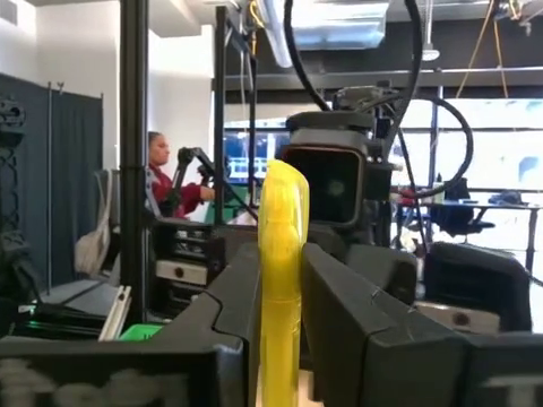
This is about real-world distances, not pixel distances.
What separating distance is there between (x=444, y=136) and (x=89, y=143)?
3.459m

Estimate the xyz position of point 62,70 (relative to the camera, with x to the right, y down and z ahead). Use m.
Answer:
(-1.975, -1.258, 3.345)

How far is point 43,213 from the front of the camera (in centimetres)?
296.1

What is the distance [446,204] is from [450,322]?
3663mm

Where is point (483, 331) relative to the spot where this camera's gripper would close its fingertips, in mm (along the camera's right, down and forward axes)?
(96, 43, 70)

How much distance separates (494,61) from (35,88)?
169.13 inches

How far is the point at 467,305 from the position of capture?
182 millimetres

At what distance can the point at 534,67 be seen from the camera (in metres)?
3.717

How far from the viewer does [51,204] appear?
301.0 centimetres

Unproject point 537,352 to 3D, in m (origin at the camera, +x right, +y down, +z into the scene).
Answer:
(0.026, 0.014, 0.037)

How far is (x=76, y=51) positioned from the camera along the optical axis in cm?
335.2

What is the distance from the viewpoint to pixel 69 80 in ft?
10.983

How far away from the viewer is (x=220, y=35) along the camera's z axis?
220.6 centimetres

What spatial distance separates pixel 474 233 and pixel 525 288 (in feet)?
12.508

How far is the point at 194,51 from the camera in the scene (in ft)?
12.732

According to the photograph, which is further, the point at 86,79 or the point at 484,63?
the point at 484,63

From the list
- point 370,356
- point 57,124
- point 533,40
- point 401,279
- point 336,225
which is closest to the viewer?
point 370,356

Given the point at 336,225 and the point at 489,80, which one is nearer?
the point at 336,225

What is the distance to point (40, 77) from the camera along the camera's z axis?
3.325m

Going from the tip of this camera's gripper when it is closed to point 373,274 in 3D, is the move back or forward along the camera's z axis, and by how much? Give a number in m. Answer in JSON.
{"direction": "forward", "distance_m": 0.054}

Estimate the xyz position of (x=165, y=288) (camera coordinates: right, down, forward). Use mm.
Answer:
(-61, 49, 210)

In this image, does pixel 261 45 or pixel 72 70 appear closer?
pixel 72 70

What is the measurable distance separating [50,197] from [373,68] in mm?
3508

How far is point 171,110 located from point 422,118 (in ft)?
8.488

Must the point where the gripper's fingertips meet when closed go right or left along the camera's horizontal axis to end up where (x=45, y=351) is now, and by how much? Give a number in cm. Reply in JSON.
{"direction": "left", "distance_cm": 2.5}

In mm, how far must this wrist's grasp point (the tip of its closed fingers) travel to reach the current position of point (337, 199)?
94

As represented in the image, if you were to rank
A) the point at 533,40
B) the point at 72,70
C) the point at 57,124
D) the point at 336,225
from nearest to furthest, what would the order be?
the point at 336,225 < the point at 57,124 < the point at 72,70 < the point at 533,40
